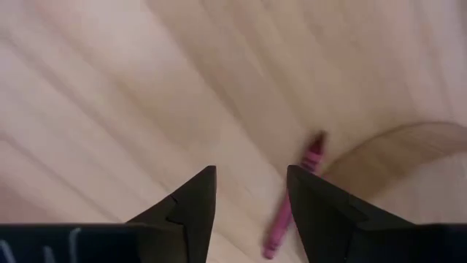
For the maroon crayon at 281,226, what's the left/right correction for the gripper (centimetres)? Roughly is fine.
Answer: right by 2
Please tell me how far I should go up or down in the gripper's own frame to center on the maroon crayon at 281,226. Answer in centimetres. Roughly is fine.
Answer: down by 5
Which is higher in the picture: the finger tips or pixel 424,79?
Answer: pixel 424,79
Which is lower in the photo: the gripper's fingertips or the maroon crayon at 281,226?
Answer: the maroon crayon at 281,226
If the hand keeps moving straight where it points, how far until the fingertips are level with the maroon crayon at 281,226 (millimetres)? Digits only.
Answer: 24
